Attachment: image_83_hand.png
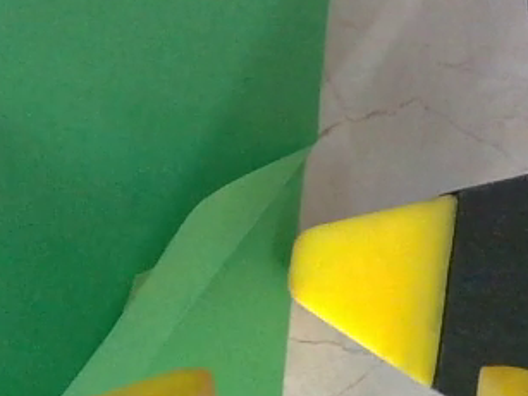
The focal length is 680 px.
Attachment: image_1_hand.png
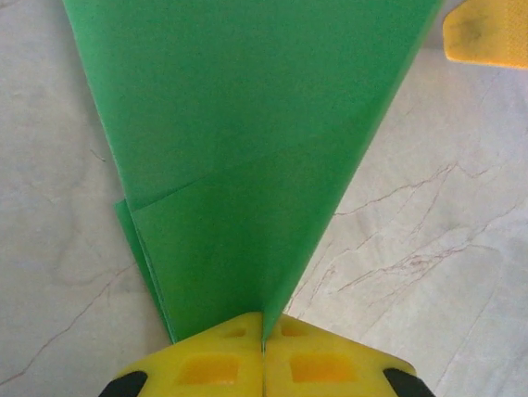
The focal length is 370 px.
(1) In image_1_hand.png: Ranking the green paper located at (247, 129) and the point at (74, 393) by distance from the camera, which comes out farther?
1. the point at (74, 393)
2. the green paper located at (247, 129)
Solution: 2.
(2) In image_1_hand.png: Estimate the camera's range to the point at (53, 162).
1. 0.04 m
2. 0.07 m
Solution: 2.
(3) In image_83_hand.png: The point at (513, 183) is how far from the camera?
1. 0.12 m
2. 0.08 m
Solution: 1.
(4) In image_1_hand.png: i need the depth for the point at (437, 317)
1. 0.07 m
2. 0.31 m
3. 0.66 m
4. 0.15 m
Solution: 4.
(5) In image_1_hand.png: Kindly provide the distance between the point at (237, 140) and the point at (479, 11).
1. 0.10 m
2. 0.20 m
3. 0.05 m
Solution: 1.
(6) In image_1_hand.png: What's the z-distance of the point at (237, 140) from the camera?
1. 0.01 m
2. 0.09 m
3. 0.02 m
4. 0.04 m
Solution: 2.
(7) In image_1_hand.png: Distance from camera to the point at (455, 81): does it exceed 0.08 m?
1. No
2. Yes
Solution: 2.
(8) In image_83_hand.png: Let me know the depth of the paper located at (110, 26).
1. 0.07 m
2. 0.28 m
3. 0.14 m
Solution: 3.
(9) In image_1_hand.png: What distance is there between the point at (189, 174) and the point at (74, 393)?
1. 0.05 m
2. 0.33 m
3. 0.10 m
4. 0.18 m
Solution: 1.
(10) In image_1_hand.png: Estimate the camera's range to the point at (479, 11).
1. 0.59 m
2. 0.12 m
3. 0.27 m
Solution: 2.
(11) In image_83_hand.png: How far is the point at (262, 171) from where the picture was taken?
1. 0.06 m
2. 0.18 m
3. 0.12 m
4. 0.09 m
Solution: 2.
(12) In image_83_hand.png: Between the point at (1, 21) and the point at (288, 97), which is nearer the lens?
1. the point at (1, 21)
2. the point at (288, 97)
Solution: 1.
